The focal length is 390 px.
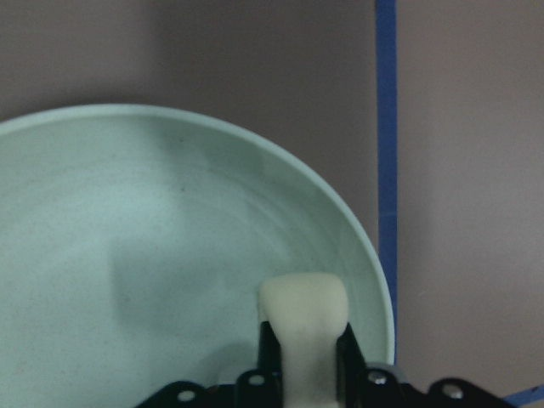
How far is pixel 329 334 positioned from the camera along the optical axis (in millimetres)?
138

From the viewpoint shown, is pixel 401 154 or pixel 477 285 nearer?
pixel 401 154

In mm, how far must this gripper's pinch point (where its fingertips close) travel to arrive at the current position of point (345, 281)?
31

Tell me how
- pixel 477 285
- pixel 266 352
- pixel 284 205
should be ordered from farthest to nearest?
pixel 477 285
pixel 284 205
pixel 266 352

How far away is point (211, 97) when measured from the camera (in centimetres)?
15.1

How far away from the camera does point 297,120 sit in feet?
0.533

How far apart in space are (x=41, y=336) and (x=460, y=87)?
0.671 feet

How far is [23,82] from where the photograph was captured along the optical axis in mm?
132

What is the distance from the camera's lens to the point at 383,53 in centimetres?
16.8

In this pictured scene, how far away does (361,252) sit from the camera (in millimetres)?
156

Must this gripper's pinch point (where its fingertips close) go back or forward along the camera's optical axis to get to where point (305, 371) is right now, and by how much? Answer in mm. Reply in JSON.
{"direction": "back", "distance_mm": 28}

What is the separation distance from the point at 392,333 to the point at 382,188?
0.063 metres

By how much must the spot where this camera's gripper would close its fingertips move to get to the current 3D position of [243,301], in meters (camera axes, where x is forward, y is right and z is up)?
(0.006, -0.025, 0.017)

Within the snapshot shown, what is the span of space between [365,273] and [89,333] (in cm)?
11.1

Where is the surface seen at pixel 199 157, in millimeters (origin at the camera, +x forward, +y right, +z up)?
(143, -28, 17)

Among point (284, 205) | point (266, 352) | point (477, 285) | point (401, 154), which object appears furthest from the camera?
point (477, 285)

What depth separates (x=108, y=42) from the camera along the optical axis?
13.8cm

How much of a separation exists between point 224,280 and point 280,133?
0.064 metres

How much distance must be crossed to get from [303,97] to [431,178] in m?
0.074

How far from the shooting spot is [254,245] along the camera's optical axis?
16.3 cm

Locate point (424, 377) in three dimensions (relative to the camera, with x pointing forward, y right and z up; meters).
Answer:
(0.206, 0.078, -0.092)

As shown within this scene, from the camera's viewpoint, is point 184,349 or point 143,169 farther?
point 184,349

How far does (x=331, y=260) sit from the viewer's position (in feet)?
0.542

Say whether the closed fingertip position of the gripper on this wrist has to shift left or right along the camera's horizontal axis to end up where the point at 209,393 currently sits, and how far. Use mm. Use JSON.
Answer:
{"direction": "left", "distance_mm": 31}

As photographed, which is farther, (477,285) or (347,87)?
(477,285)

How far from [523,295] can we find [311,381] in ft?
0.495

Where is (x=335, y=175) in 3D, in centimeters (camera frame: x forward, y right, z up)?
(17.2, 2.6, 1.2)
